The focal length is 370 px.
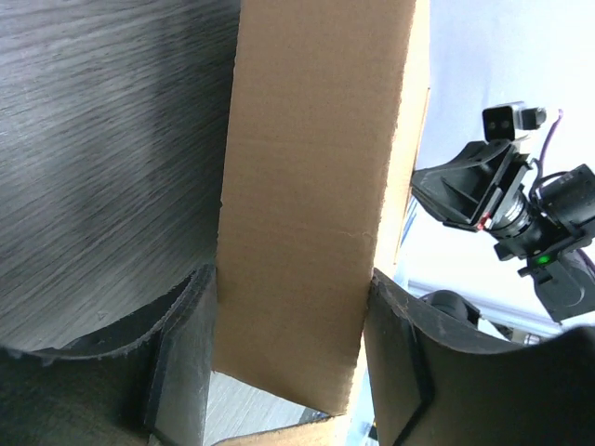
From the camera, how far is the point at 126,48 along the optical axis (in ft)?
0.451

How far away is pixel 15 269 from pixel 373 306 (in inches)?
4.63

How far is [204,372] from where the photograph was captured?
0.113 m

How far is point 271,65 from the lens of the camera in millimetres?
122

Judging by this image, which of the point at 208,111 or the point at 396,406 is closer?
the point at 396,406

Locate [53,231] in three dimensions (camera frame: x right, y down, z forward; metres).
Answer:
(-0.086, 0.002, 0.127)

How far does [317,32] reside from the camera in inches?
4.59

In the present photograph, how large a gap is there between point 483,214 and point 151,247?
0.327 metres

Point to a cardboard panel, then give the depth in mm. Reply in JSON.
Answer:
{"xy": [307, 186], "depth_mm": 125}

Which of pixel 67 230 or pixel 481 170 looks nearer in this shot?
pixel 67 230

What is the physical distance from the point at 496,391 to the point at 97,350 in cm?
6.3

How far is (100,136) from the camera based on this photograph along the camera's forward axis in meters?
0.136

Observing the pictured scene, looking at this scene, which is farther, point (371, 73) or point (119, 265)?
point (119, 265)

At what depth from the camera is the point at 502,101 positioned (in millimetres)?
585

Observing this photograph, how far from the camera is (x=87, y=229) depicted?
0.453ft

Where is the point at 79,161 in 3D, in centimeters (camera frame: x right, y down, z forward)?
(-7.9, -2.3, 13.0)

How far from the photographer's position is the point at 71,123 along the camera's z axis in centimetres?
12.5

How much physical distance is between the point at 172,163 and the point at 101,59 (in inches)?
2.02
